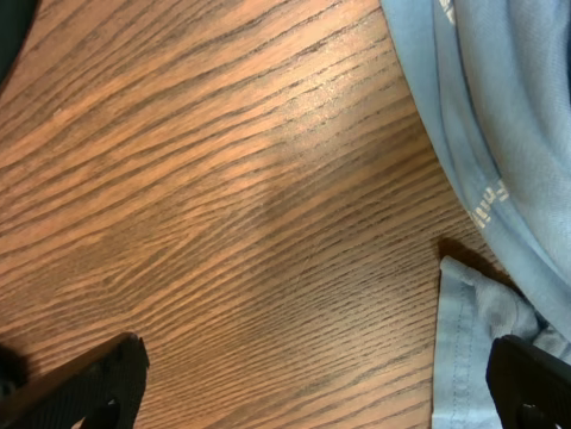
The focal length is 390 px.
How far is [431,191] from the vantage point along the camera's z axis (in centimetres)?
14.8

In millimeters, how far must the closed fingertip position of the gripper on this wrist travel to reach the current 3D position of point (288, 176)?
81

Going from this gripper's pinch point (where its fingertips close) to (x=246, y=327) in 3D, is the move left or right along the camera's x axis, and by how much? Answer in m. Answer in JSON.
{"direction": "left", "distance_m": 0.025}

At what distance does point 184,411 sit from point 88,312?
72 millimetres

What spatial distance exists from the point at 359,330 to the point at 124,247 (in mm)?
115

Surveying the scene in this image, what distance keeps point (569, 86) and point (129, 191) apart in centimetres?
16.7

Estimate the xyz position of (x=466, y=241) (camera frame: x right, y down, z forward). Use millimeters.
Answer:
(73, 11, 150)

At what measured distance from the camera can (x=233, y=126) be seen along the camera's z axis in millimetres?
157

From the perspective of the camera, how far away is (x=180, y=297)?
7.39 inches

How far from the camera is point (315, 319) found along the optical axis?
6.93 inches

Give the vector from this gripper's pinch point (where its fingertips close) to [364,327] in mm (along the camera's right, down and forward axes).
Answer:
(28, 16, 77)

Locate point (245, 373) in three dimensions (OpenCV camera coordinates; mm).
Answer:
(-19, 79, 193)

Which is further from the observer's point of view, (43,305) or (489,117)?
(43,305)

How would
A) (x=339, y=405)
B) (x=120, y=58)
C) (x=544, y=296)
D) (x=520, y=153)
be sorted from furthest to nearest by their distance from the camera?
(x=339, y=405) > (x=120, y=58) > (x=544, y=296) > (x=520, y=153)

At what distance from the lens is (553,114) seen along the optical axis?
100mm

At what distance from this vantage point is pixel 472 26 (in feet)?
0.349

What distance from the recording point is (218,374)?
7.76 inches

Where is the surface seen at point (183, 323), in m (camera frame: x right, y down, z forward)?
(-0.049, 0.053, 0.192)

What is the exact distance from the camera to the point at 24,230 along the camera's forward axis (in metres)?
0.195

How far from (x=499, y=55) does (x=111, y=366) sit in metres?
0.125

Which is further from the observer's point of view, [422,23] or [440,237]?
[440,237]

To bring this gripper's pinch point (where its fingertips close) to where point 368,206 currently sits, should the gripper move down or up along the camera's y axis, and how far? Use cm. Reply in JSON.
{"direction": "up", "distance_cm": 3.8}

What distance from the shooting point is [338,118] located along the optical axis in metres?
0.147

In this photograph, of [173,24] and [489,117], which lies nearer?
[489,117]

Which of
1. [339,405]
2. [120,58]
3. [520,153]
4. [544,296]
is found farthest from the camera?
[339,405]

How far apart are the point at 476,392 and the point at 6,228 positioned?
0.234 meters

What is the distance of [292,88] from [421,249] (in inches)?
3.26
